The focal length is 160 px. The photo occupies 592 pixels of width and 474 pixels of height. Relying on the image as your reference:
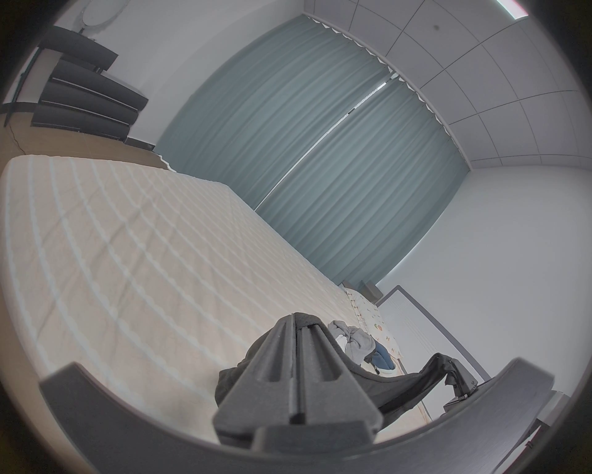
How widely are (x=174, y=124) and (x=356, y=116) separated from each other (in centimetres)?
217.4

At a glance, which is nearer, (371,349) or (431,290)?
(371,349)

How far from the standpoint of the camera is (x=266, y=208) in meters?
1.666

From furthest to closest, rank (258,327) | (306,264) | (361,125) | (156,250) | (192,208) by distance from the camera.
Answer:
(361,125)
(306,264)
(192,208)
(258,327)
(156,250)

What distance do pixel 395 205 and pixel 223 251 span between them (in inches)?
71.34

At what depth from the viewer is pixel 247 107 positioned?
1.421 meters

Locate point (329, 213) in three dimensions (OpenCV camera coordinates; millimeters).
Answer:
(359, -248, 1667)

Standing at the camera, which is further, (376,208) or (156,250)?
(376,208)

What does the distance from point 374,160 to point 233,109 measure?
1657 millimetres

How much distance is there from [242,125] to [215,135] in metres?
0.328

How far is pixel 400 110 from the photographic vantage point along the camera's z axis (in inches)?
53.87

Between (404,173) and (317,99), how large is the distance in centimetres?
126.9

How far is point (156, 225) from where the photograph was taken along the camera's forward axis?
368 millimetres

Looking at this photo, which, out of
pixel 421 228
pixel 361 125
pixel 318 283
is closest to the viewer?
pixel 318 283

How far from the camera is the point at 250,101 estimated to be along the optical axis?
140.3 centimetres

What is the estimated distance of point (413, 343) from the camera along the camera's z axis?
925mm

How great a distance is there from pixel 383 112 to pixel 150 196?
219.4cm

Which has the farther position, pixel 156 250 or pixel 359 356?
pixel 359 356

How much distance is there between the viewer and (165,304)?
0.809ft

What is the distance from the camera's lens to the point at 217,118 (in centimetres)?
144.4

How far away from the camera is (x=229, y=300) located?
397 mm

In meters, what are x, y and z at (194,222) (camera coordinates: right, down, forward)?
(-0.380, -0.054, 0.539)

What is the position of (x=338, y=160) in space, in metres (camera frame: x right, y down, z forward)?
(0.445, -0.794, 1.538)
